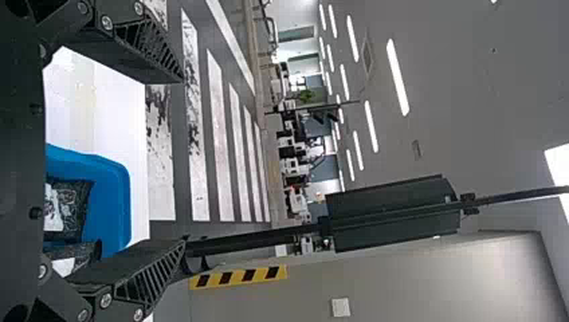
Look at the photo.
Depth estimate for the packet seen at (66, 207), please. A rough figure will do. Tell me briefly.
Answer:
From the lens, the packet seen at (66, 207) is about 0.4 metres away.
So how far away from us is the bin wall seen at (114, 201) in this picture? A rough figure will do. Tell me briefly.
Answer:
The bin wall seen at (114, 201) has a depth from the camera of 0.4 metres.
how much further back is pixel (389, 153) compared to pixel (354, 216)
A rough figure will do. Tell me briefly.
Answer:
Along the optical axis, pixel (389, 153) is offset behind pixel (354, 216) by 4.3 metres.
